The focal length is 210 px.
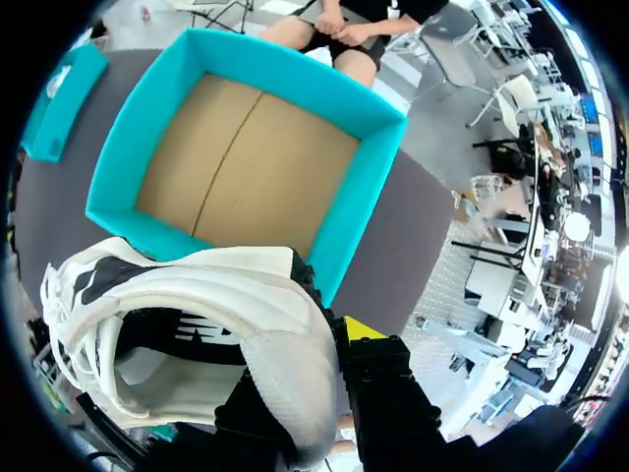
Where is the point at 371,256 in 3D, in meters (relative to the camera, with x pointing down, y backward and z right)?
(0.029, -0.422, 0.089)

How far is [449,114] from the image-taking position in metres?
1.373

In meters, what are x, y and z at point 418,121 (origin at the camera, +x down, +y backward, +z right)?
(-0.917, -1.276, 0.678)

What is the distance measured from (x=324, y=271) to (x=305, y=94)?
281mm

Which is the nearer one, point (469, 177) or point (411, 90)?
point (411, 90)

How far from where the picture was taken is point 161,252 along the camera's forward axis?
0.185m

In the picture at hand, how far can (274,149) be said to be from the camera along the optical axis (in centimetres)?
32.0

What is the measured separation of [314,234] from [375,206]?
0.139 metres

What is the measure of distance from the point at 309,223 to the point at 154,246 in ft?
0.829

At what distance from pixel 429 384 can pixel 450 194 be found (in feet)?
8.549

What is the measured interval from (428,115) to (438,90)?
40.5 centimetres

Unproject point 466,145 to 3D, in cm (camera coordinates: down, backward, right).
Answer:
(-91.7, -148.3, 129.8)

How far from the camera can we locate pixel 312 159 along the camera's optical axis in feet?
1.126

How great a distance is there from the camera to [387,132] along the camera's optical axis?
0.271m

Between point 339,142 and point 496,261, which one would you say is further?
point 496,261

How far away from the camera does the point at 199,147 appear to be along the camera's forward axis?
277 mm

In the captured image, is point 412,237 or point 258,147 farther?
point 412,237

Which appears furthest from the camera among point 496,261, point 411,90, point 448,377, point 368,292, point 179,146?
point 448,377

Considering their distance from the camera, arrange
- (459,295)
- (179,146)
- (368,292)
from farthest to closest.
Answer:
(459,295), (368,292), (179,146)

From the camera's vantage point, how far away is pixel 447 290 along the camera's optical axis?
5.393ft

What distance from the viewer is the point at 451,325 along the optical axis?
178.2 centimetres

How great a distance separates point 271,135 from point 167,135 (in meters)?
0.202

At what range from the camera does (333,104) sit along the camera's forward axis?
277mm
